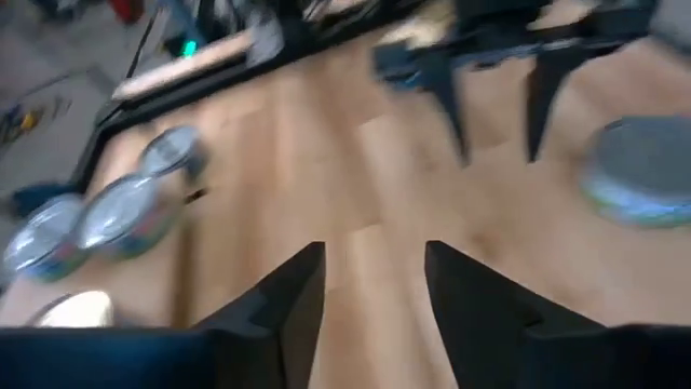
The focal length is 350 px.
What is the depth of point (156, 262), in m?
0.321
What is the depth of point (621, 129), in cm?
27.0
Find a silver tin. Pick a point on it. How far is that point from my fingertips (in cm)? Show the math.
Where the fingertips would meet: at (380, 259), depth ≈ 11.0 cm
Silver tin: at (44, 255), depth ≈ 32.6 cm
Ahead = object depth − fingertip depth = 32.6 − 11.0 = 21.6 cm
Right of the fingertips ≈ -29.6 cm
Down from the fingertips ≈ 3.5 cm
Distance = √(ahead² + right² + down²) = √(21.6² + (-29.6)² + 3.5²) = 36.8 cm
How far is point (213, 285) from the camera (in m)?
0.343
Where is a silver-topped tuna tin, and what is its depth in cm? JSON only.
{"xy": [133, 211], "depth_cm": 32.3}
